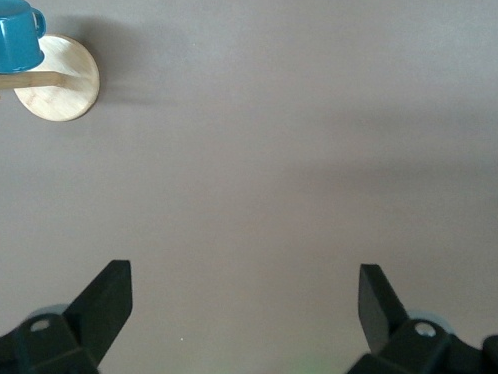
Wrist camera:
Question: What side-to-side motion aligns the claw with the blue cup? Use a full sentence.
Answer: The off-center distance of the blue cup from the gripper centerline is 285 millimetres to the left.

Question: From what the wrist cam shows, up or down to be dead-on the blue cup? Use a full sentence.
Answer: In the wrist camera frame, the gripper points at the blue cup by going up.

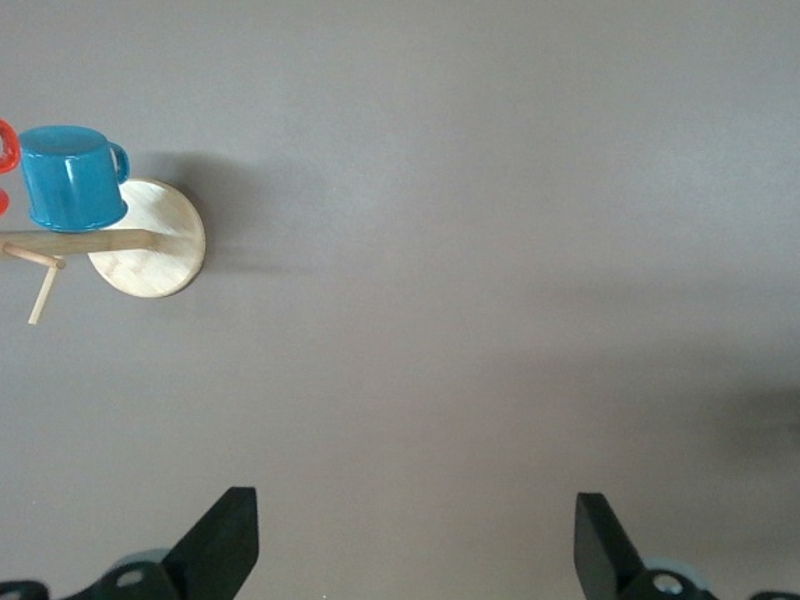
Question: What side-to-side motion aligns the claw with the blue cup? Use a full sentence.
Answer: The off-center distance of the blue cup from the gripper centerline is 298 millimetres to the left.

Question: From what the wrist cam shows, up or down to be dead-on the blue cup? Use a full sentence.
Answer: In the wrist camera frame, the gripper points at the blue cup by going up.

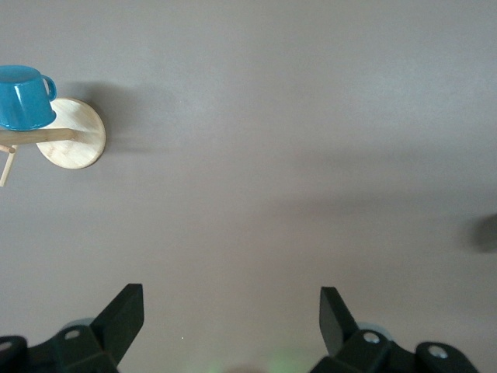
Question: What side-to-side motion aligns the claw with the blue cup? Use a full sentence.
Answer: The off-center distance of the blue cup from the gripper centerline is 302 millimetres to the left.

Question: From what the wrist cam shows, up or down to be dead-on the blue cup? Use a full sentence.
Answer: In the wrist camera frame, the gripper points at the blue cup by going up.

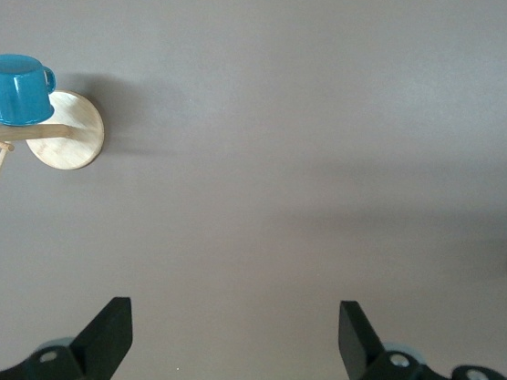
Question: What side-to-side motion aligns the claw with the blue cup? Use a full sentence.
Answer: The off-center distance of the blue cup from the gripper centerline is 281 millimetres to the left.

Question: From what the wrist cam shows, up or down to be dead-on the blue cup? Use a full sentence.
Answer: In the wrist camera frame, the gripper points at the blue cup by going up.

